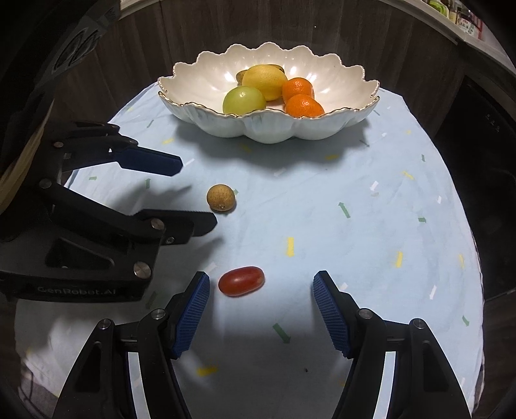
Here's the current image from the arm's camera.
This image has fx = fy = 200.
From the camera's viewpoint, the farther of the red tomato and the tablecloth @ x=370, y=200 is the tablecloth.
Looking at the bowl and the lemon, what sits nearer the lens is the bowl.
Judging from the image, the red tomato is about 0.031 metres long.
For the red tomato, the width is 0.018 metres.
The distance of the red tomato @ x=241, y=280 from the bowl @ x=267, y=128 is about 0.116 metres.
